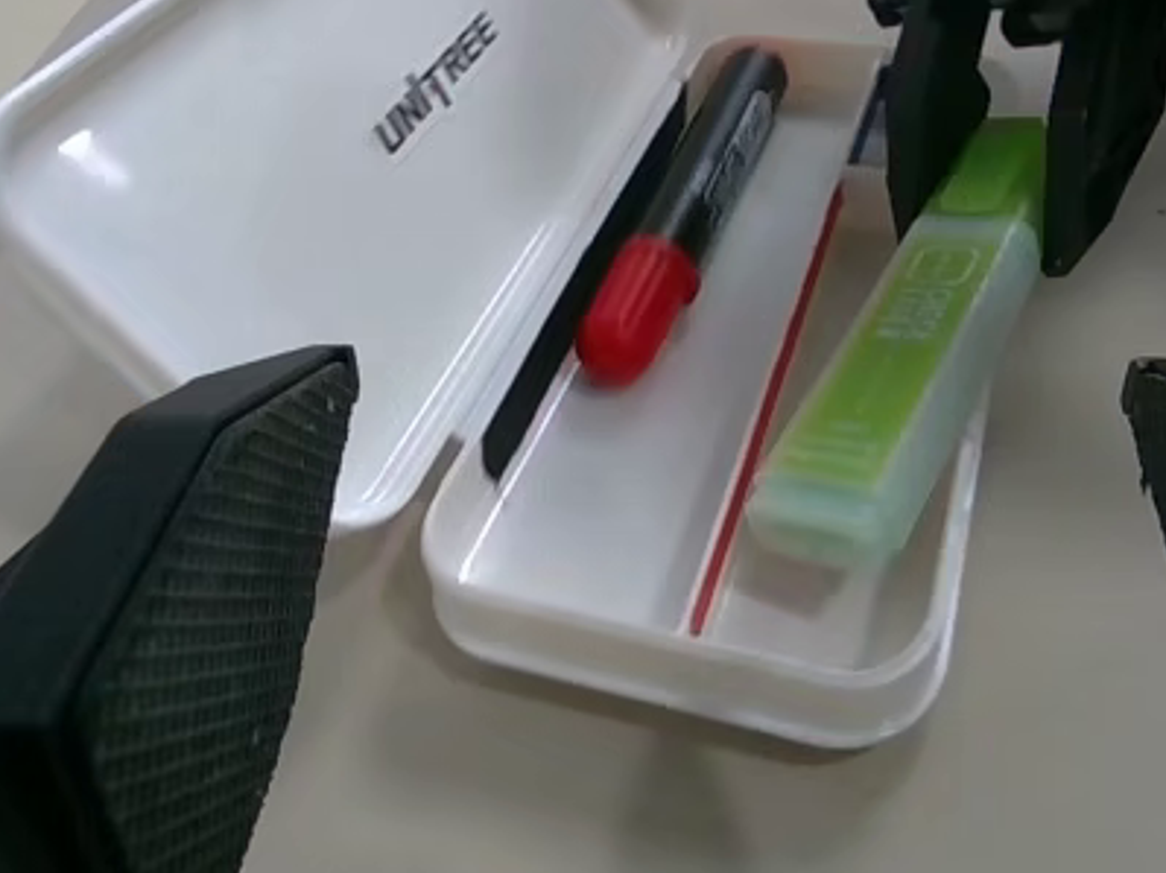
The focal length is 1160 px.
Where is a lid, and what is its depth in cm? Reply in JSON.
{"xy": [363, 127], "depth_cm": 22.2}
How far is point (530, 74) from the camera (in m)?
0.268
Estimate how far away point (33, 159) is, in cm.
16.9
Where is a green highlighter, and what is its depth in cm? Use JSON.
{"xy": [846, 483], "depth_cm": 17.7}
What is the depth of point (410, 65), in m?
0.235
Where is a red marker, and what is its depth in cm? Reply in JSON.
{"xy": [650, 284], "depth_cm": 23.4}
